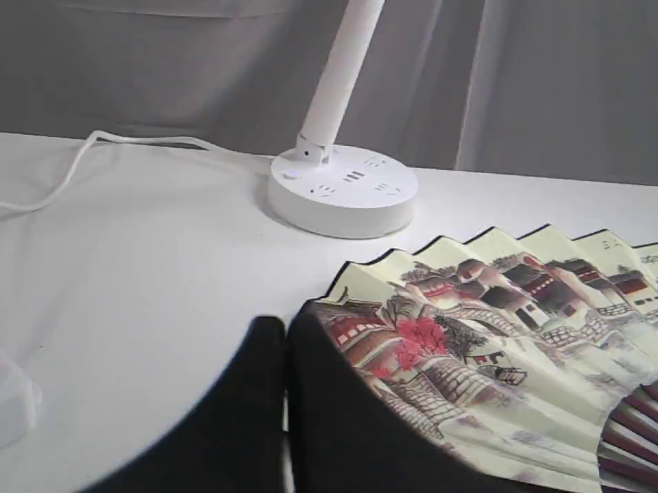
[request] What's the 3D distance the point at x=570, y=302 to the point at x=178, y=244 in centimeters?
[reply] 31.8 cm
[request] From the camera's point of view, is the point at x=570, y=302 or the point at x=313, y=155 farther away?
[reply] My answer is the point at x=313, y=155.
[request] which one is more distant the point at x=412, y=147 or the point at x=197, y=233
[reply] I'd go with the point at x=412, y=147.
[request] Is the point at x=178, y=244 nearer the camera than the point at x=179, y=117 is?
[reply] Yes
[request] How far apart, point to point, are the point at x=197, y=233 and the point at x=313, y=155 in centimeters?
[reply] roughly 14.3 cm
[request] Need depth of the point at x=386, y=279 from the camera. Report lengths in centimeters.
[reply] It's 48.8 cm away.
